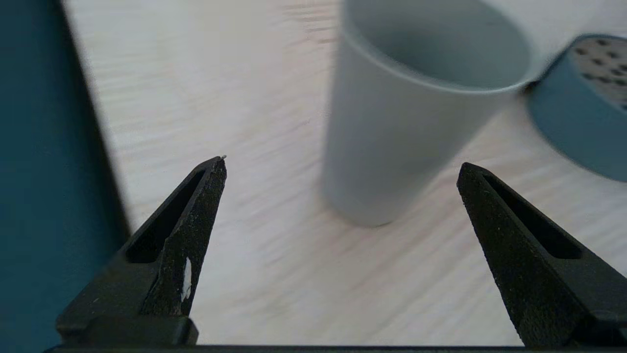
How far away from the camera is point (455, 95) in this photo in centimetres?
11.0

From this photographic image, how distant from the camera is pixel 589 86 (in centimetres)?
23.9

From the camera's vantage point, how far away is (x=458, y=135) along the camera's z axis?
129mm

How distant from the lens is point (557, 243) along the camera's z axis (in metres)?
0.092

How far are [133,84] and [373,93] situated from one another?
215mm

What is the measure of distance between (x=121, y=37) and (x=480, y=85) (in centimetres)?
29.6

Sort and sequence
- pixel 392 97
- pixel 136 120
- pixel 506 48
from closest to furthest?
pixel 392 97, pixel 506 48, pixel 136 120

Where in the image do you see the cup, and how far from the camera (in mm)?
(417, 108), 115 mm

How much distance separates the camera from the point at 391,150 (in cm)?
13.9

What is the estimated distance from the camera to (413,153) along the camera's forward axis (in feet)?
0.450

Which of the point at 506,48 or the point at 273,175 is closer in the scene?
the point at 506,48

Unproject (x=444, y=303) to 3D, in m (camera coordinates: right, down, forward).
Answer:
(0.075, 0.070, 0.182)

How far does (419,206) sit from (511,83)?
105mm

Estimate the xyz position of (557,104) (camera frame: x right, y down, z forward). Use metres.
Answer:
(0.202, -0.064, 0.263)

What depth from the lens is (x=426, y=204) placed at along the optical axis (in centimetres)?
22.0

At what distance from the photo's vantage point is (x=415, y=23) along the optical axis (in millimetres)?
161

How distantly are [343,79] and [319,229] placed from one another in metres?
0.100

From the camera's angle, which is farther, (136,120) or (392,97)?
(136,120)
